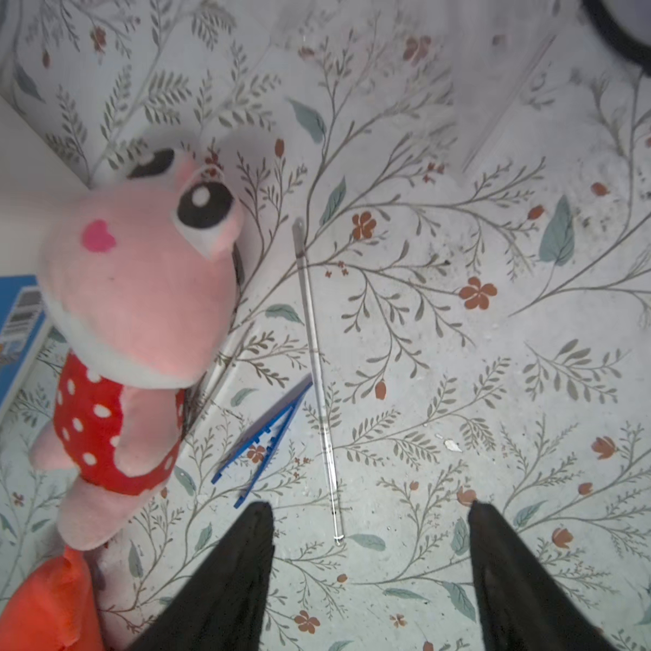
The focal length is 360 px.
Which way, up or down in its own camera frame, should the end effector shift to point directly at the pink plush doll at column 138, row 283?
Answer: up
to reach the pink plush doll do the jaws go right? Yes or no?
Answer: no
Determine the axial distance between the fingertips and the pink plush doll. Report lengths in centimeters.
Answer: 9.3 cm
